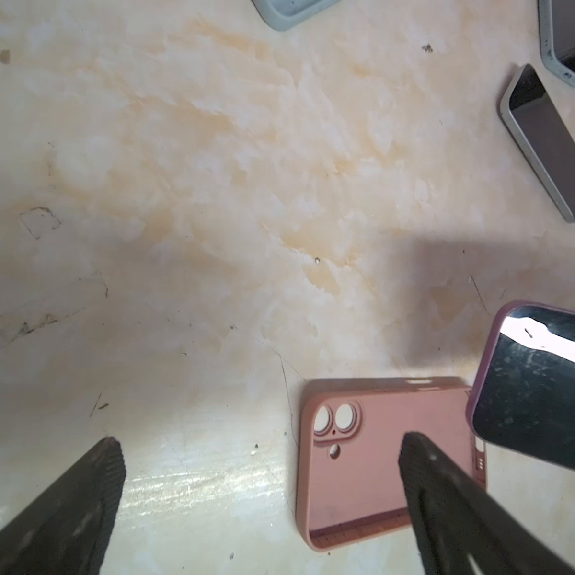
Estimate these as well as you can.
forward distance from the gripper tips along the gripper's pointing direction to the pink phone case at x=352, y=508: 5 centimeters
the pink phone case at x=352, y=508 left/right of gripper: right
